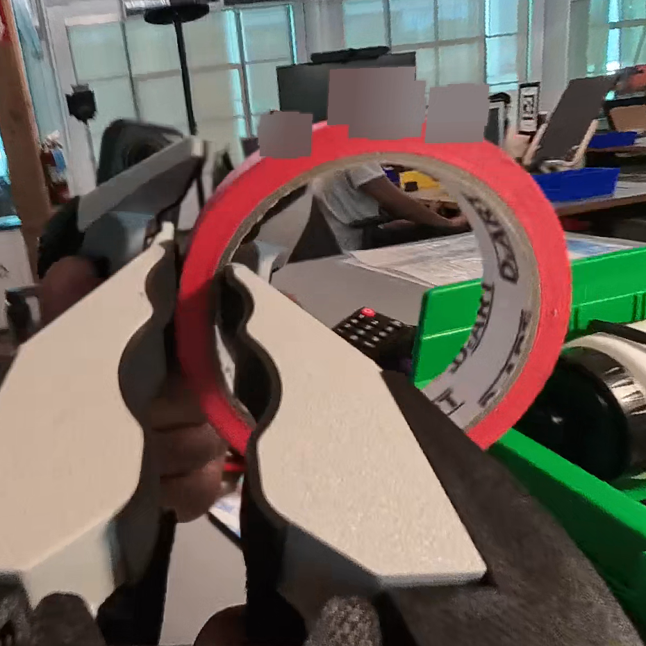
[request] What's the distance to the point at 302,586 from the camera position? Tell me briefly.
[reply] The estimated depth of the point at 302,586 from the camera is 73 mm.
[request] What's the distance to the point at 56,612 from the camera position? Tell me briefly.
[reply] The estimated depth of the point at 56,612 from the camera is 56 mm.
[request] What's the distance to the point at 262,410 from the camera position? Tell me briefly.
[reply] The estimated depth of the point at 262,410 from the camera is 104 mm.
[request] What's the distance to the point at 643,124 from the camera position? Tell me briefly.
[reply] The estimated depth of the point at 643,124 from the camera is 4910 mm.
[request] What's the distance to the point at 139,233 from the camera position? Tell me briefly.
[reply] The estimated depth of the point at 139,233 from the camera is 164 mm.
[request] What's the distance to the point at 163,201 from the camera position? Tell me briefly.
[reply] The estimated depth of the point at 163,201 from the camera is 153 mm.
